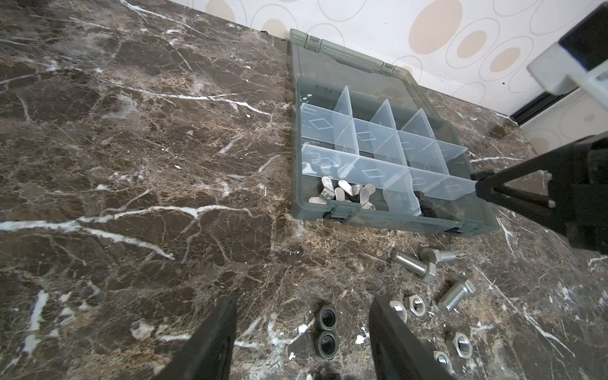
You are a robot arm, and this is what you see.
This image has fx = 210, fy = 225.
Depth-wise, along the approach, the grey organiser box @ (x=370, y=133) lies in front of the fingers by 26 cm.
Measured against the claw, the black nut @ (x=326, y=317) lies right.
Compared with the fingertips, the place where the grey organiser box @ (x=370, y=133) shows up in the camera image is higher.
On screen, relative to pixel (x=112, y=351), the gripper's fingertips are higher.
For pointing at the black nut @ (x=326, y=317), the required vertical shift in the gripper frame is down.
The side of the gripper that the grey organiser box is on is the right.
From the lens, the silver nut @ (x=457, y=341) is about 24 cm away.
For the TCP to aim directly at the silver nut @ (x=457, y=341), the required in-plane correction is 18 cm to the right and 17 cm down.
